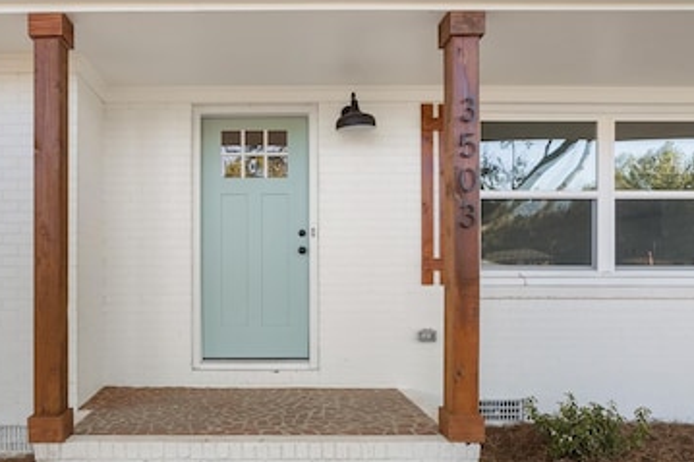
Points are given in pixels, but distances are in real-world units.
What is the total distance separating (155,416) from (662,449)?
10.6ft

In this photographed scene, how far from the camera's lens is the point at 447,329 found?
3277 millimetres

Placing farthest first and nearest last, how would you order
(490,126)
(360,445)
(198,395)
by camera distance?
(490,126) → (198,395) → (360,445)

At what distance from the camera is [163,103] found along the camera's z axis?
15.1 ft

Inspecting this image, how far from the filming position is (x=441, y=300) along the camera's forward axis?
15.5ft

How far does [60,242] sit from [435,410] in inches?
104

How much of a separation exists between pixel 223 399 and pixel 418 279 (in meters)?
1.74

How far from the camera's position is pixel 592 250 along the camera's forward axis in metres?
4.99

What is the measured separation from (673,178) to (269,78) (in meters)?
3.25

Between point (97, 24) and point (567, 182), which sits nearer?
point (97, 24)

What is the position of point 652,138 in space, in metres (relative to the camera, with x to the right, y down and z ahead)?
(2.36, -0.70, 5.10)

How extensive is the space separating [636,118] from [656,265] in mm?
1154

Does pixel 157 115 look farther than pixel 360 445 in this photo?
Yes

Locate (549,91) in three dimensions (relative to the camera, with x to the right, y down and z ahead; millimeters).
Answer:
(1509, -1029, 4881)

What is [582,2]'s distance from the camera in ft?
11.2

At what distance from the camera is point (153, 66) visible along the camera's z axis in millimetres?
4100

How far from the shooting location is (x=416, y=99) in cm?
478

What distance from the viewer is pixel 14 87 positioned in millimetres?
3925

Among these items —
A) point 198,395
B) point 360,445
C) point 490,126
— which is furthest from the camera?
point 490,126

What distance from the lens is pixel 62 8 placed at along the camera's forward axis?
3.17 m

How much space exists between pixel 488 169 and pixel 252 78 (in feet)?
6.43

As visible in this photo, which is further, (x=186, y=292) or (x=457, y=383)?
(x=186, y=292)

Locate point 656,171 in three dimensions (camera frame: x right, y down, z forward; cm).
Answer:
(239, -44, 508)
